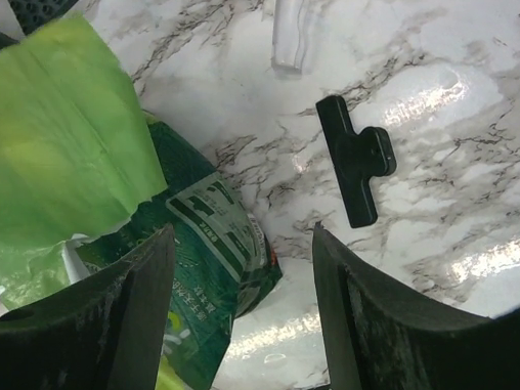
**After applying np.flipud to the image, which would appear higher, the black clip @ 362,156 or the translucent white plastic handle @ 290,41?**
the black clip

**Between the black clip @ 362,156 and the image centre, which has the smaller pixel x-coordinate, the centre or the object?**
the centre

